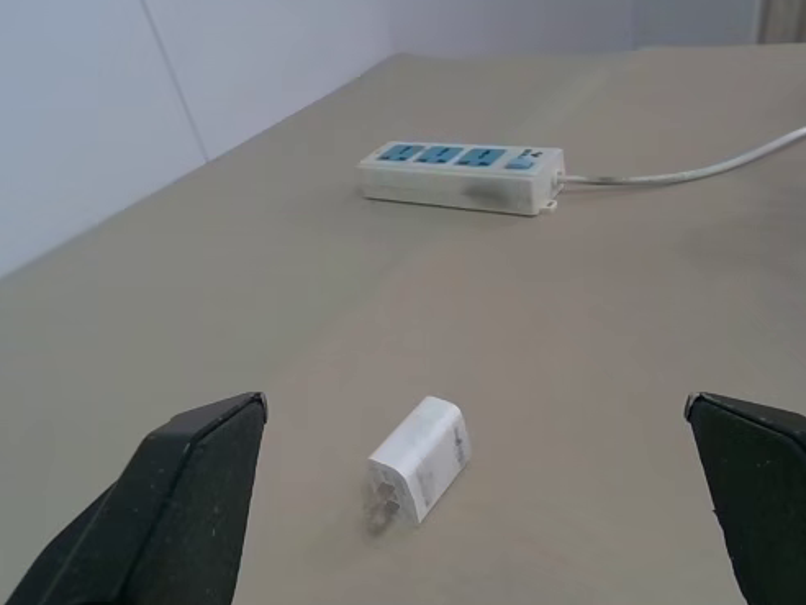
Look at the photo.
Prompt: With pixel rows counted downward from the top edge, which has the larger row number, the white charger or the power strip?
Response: the white charger

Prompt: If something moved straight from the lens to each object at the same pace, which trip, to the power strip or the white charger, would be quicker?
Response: the white charger

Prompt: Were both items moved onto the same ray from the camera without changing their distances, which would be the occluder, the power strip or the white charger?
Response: the white charger

